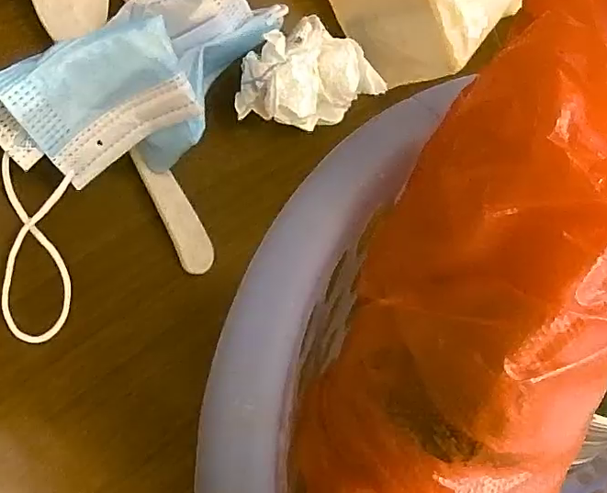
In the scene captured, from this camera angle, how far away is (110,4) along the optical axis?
0.791 feet

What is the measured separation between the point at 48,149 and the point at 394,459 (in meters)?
0.151

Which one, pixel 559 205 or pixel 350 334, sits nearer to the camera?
pixel 559 205

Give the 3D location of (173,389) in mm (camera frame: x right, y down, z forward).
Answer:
(-49, 54, 251)

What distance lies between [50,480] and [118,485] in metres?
0.027

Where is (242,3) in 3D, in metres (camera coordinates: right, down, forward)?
(-0.022, -0.096, 0.256)

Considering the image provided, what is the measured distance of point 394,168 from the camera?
0.129 meters

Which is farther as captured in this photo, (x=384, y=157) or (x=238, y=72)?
(x=238, y=72)

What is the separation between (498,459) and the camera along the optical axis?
11.2 centimetres

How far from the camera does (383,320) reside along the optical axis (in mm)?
123

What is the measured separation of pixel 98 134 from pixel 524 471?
0.547 feet

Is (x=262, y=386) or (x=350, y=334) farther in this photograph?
(x=350, y=334)

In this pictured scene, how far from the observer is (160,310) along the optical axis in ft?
0.824

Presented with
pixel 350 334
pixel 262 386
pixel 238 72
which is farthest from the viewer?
pixel 238 72

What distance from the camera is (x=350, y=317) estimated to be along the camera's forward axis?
0.423ft

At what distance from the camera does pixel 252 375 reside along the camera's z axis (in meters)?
0.103

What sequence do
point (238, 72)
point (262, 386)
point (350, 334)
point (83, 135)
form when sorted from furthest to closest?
point (238, 72) → point (83, 135) → point (350, 334) → point (262, 386)

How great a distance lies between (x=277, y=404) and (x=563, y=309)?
4.8 cm

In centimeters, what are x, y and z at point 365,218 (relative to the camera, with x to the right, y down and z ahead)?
(1.1, -0.5, 12.4)

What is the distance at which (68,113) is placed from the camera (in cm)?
20.8

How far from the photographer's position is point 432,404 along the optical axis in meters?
0.115

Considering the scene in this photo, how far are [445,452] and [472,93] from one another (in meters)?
0.065

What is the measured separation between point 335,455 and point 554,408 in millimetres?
44
